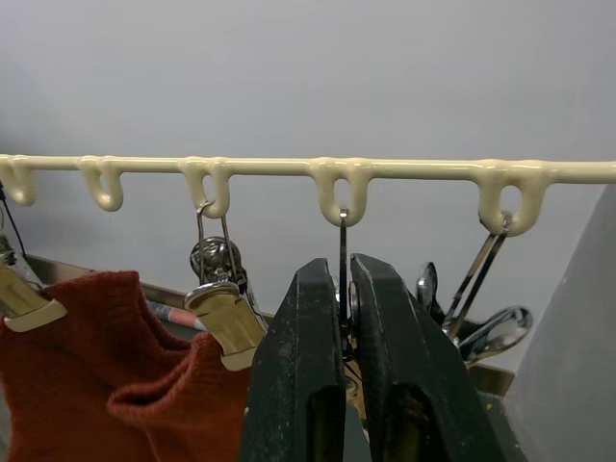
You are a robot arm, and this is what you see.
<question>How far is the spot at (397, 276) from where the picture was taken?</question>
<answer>8.3 centimeters</answer>
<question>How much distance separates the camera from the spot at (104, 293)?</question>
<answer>15.5 centimeters</answer>
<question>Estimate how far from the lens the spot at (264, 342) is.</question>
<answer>7.2 centimeters</answer>
